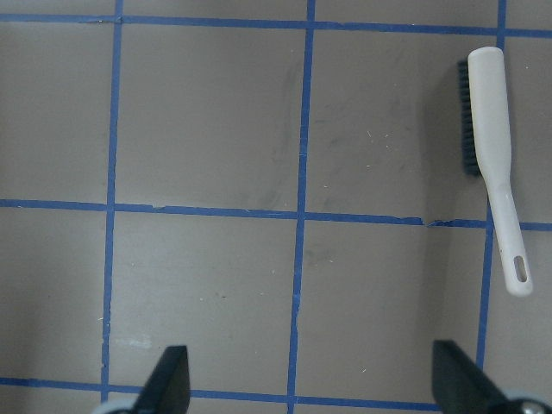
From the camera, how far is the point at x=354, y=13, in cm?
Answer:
The point at x=354, y=13 sits about 49.3 centimeters away.
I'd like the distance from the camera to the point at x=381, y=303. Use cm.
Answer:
Estimated at 50.9 centimeters.
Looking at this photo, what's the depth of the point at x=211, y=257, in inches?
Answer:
Maybe 20.2 inches.
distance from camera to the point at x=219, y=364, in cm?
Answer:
Looks like 51.9 centimeters.
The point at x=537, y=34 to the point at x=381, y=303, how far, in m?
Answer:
Looks like 0.383 meters.
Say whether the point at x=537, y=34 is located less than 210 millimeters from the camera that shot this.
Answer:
No.
